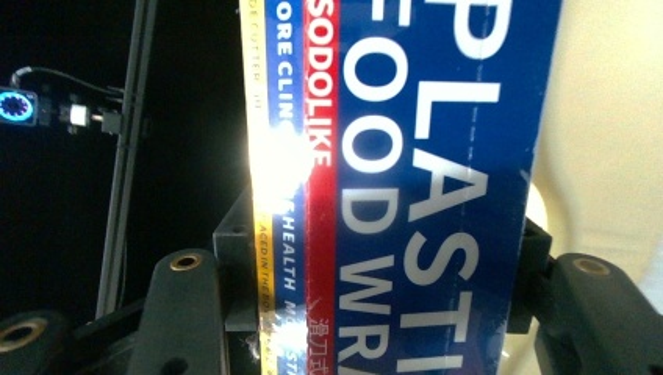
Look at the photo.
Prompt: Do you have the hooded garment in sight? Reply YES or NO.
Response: NO.

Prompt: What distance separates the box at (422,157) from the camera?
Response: Around 2.5 in.

